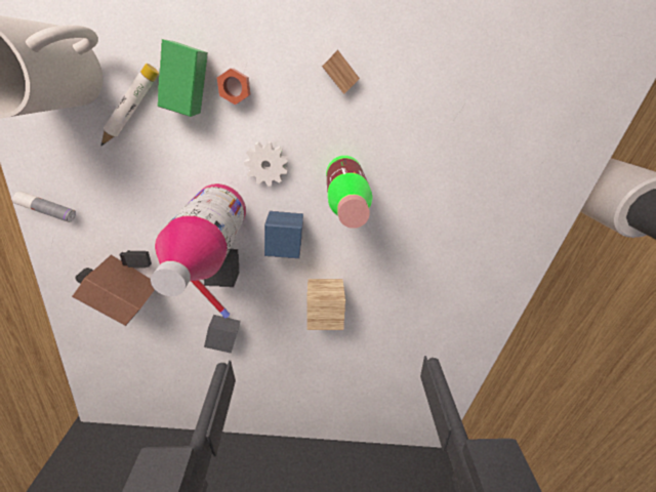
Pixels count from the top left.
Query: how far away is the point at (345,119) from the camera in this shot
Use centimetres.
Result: 40.1 centimetres
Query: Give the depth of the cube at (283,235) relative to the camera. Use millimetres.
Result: 421 millimetres
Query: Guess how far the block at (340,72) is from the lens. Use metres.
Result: 0.365 metres
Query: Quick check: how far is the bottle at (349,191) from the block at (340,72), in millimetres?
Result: 146 millimetres
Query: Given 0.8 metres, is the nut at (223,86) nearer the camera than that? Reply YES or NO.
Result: YES
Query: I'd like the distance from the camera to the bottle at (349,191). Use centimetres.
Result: 32.4 centimetres
